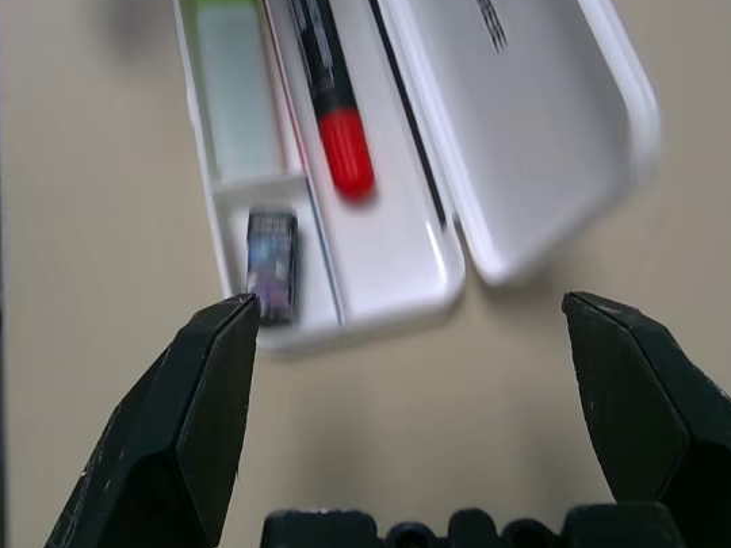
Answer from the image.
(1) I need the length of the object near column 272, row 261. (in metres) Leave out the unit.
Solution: 0.041
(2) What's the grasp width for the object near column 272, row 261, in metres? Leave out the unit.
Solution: 0.017
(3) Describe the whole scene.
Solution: An open white case with compartments lies on a plain beige surface, with its lid folded out to the right. Inside are a black marker with a red cap and, in a small compartment, a little dark block-shaped item with a colourful printed side. Two dark gripper fingers reach in from the lower left and right of the view.
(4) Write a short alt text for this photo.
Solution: An open white pencil case with a red-capped marker inside, seen between two dark gripper fingers.
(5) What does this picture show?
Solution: It shows a robot gripper's view of an open white pencil case holding a marker and a small dark item on a beige surface.
